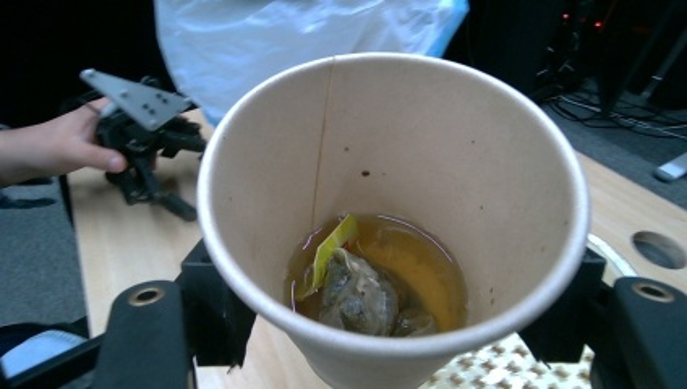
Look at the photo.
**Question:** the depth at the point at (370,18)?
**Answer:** 22.5 cm.

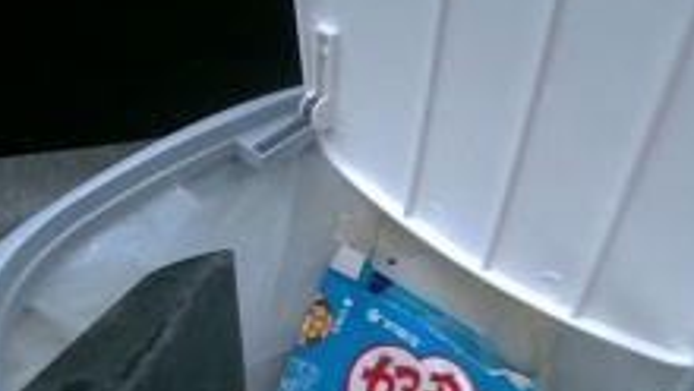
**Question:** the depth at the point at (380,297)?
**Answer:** 27.7 cm.

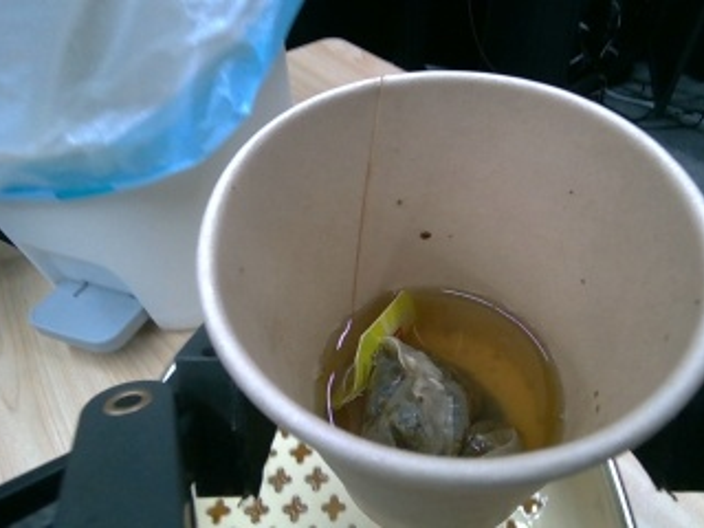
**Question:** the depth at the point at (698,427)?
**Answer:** 6.6 cm.

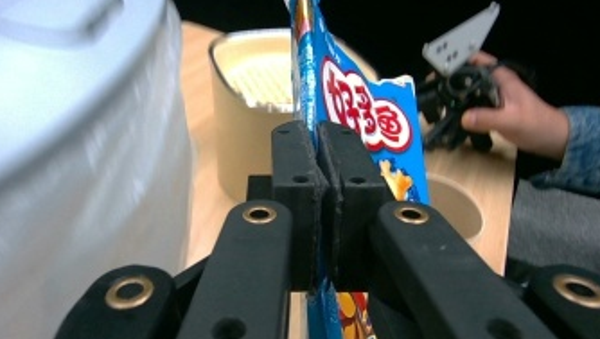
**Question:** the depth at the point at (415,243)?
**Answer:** 6.9 cm.

